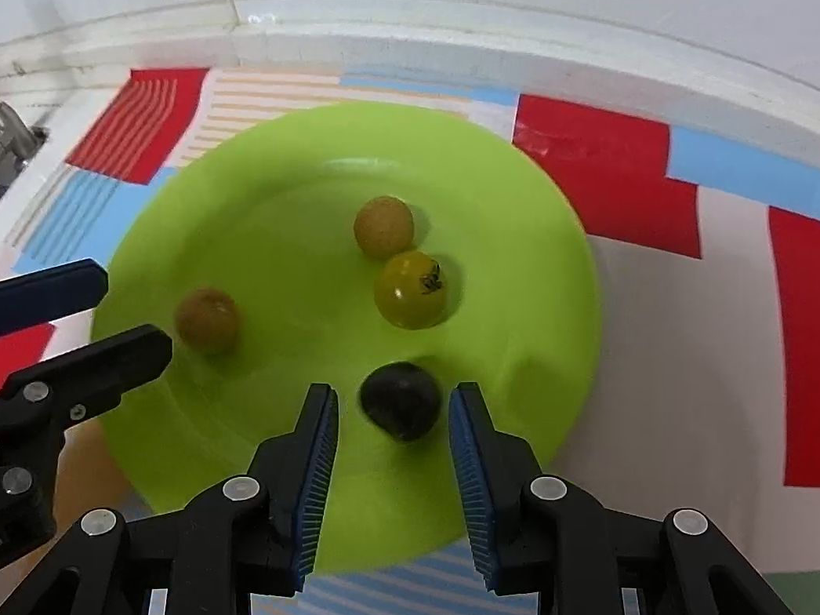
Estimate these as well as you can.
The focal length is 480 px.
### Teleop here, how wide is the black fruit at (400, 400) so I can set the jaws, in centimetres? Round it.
3 cm

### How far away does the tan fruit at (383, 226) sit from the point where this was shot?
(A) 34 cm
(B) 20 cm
B

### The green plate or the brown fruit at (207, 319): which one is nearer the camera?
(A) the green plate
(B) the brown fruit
B

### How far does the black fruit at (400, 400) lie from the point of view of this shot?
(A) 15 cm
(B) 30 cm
A

